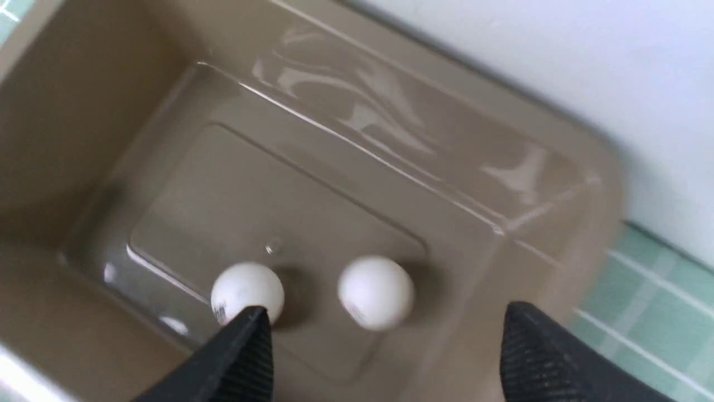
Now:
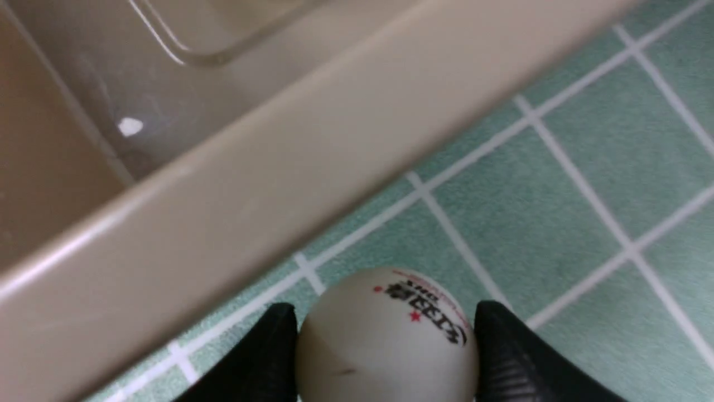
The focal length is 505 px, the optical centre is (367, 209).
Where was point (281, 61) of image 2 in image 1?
[402, 381]
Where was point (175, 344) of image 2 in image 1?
out of view
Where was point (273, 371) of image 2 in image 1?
on the gripper
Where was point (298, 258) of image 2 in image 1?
out of view
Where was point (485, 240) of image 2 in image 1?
out of view
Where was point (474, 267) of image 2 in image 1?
out of view
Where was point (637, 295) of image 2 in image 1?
out of view
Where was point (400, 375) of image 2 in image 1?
out of view
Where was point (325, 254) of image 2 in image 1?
out of view
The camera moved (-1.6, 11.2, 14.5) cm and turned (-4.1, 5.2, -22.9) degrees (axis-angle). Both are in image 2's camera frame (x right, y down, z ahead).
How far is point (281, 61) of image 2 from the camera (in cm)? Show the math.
In image 1: (402, 381)
Lens distortion: small
Corrected for the turn = (402, 381) rotated by (4.1, -5.2, 22.9) degrees = (296, 334)
Parallax in y = 334 − 61 = 273 px
Pixels from centre = 334 − 209 = 125 px
Depth = (focal length × move down − pixels from centre × move ahead) / parallax = (505 × 11.2 − 125 × 14.5) / 273 = (5656 − 1812.5) / 273 = 3843.5 / 273 = 14.1 cm
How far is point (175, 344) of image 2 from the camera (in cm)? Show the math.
In image 1: out of view, so can't triangulate
Depth by eye ≈ 13.2 cm
